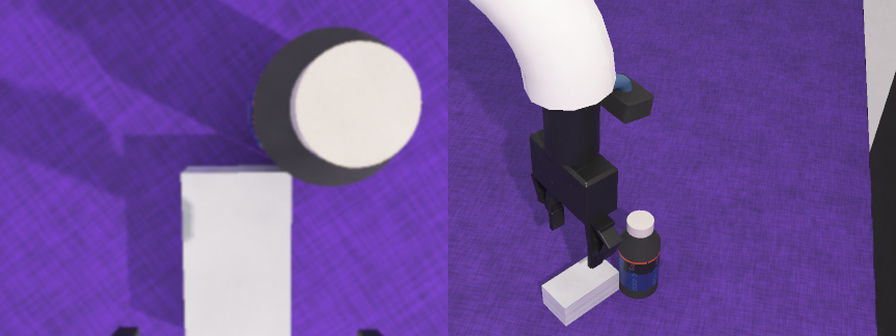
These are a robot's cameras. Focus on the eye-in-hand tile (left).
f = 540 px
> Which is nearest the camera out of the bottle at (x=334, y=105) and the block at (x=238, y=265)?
the bottle
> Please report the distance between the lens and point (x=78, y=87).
24.2 cm
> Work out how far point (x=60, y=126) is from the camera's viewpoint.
24.4 cm
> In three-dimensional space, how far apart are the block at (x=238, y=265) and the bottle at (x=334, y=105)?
10.0 cm
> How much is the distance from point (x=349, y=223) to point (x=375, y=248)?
1.7 cm
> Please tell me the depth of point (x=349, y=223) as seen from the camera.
24.6 cm
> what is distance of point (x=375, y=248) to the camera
24.6 cm
